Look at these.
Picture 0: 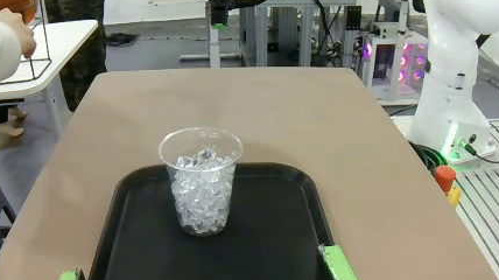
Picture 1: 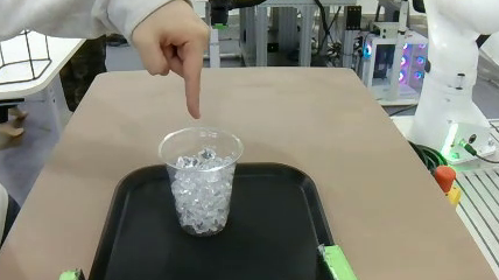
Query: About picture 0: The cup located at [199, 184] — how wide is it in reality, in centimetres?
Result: 7.2 centimetres.
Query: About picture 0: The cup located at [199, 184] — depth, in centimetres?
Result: 43.3 centimetres.
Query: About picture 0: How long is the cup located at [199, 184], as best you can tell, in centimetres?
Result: 12.0 centimetres.
